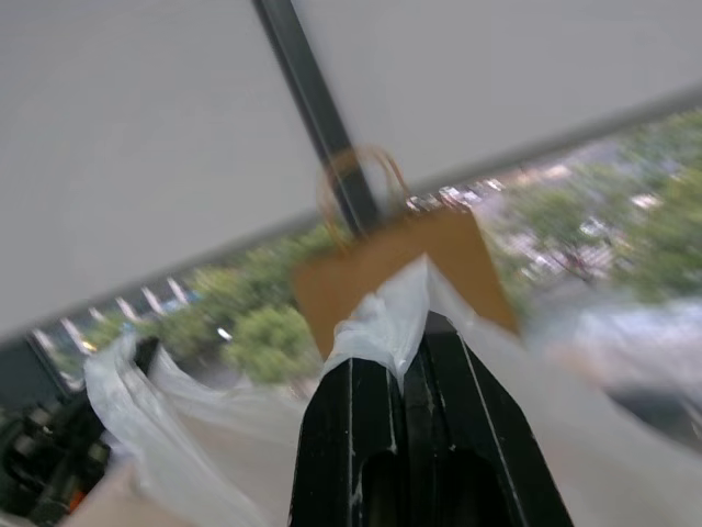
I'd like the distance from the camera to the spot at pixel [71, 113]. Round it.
33 in from the camera.

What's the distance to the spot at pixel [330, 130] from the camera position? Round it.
The camera is 32 in from the spot at pixel [330, 130].

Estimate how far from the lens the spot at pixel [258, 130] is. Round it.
Estimated at 32 in.

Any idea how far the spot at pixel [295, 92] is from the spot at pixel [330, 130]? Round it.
4 in or so.

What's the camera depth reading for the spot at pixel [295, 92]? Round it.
Close to 31 in.

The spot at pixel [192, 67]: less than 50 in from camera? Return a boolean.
True

